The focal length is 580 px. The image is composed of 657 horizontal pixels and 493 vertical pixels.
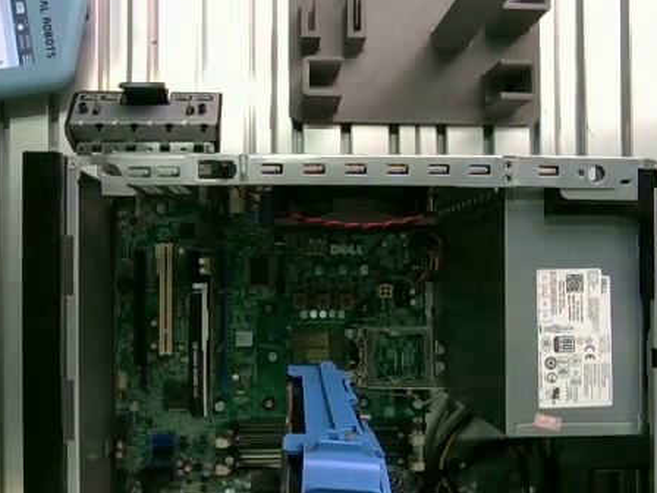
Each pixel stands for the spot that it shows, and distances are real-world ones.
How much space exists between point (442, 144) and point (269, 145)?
14.4cm

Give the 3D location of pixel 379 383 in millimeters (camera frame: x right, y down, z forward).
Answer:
(39, 108, 456)

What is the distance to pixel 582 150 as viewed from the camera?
19.66 inches

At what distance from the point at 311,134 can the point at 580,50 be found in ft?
0.786

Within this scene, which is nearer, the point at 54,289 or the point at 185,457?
the point at 54,289

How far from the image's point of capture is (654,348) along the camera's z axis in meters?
0.324

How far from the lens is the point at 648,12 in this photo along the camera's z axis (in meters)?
0.511

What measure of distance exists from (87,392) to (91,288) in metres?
0.063

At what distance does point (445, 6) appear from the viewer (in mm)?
485

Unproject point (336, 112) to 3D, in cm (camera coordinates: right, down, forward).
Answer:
(0.6, -10.8, 47.3)

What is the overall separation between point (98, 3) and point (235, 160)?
264 millimetres

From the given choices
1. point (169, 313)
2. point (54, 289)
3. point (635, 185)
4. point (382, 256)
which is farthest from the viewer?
point (382, 256)

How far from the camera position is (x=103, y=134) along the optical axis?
337mm

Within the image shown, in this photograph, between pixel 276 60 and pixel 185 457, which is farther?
pixel 276 60

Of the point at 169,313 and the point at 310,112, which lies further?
the point at 310,112

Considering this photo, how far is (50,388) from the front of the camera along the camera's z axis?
288 mm

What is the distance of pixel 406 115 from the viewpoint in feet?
1.575

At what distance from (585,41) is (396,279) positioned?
26.1 cm

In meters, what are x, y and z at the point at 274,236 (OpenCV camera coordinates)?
(-0.043, -0.007, 0.457)

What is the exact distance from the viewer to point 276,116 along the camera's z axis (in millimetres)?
474

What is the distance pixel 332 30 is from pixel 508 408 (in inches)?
12.59

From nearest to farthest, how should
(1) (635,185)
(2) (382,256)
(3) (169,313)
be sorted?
(1) (635,185), (3) (169,313), (2) (382,256)

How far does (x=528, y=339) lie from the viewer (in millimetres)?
327
